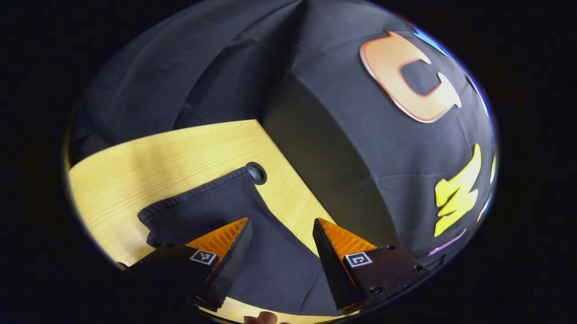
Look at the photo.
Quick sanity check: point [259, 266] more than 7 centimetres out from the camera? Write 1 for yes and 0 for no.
1
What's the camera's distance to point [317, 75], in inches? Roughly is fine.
10 inches.
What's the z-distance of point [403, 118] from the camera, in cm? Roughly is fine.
23 centimetres.
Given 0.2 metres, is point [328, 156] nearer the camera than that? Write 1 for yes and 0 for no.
0
